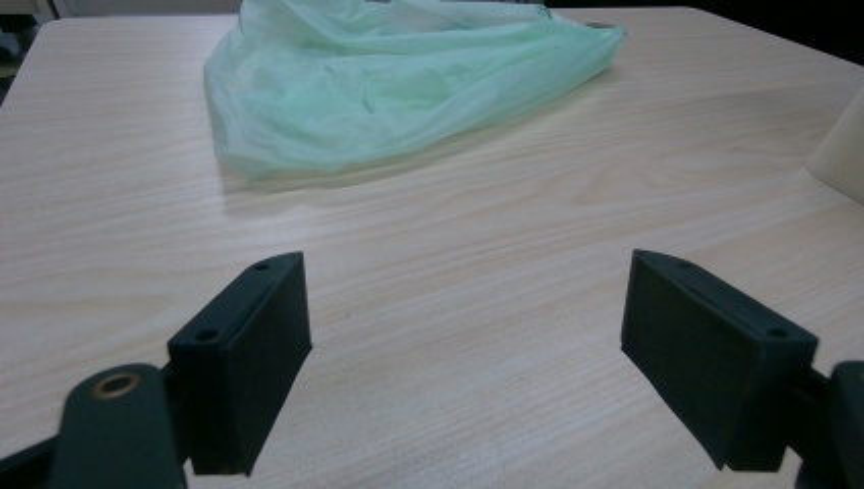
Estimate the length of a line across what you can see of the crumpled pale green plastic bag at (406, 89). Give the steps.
Actual size ≈ 26.2 cm
Edge pixels: (206, 89), (569, 89)
Size in the image = 569 - 206 = 363 px
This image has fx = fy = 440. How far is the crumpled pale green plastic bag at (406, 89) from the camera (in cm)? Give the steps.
Distance = focal length · actual size / size in the image = 440 · 26.2 / 363 = 31.8 cm
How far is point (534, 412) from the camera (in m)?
0.15
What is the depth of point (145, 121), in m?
0.26
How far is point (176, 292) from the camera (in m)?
0.17
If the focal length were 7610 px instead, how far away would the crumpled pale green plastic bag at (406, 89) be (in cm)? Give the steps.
Distance = focal length · actual size / size in the image = 7610 · 26.2 / 363 = 549.3 cm
